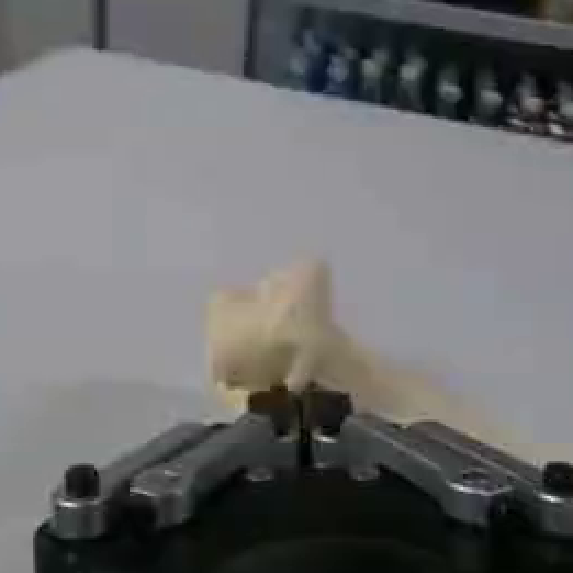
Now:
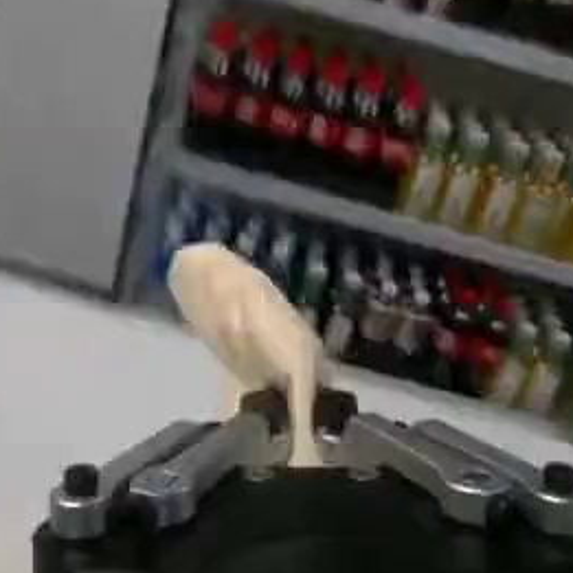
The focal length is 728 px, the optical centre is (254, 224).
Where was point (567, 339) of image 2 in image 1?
out of view
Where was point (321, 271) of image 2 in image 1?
[454, 91]
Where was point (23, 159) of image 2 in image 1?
[158, 28]
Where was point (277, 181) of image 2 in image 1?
out of view
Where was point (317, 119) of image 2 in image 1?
out of view
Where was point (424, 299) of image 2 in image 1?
out of view
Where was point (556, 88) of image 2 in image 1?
out of view
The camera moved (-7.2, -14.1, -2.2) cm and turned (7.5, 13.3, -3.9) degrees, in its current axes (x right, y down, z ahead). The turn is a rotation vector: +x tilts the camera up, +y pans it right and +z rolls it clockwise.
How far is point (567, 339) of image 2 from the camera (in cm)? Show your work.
Match in image 1: out of view, so can't triangulate
Depth by eye ≈ 140.7 cm
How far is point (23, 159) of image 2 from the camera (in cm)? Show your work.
Match in image 1: (158, 28)
Lens distortion: small
With the camera's turn undone = (158, 28) rotated by (-7.5, -13.3, 3.9) degrees = (-6, 107)
Parallax in y = 107 - 159 = -52 px
Pixels from centre = 107 - 224 = -117 px
Depth = (focal length * move down - pixels from centre * move ahead) / parallax = (728 * (-14.1) - (-117) * (-2.2)) / (-52) = (-10264.8 - 257.4) / (-52) = -10522.2 / (-52) = 202.4 cm
